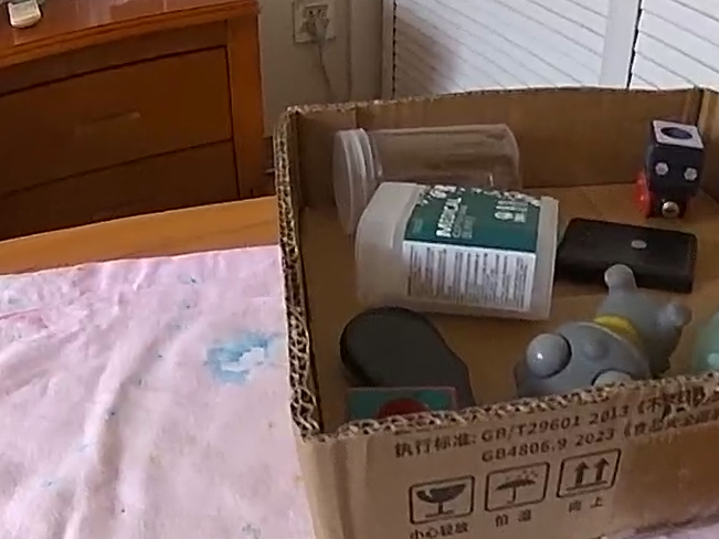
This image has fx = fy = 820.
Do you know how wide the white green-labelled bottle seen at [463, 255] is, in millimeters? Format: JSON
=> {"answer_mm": 83}
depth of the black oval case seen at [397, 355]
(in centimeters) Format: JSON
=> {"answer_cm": 32.2}
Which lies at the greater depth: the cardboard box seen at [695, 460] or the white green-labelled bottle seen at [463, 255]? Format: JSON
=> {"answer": "white green-labelled bottle"}
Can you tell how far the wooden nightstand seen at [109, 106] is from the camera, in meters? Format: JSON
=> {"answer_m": 1.010}
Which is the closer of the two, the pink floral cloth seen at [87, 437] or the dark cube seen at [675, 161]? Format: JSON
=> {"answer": "pink floral cloth"}
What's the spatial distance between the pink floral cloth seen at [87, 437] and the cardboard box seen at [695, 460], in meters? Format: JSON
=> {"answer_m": 0.241}
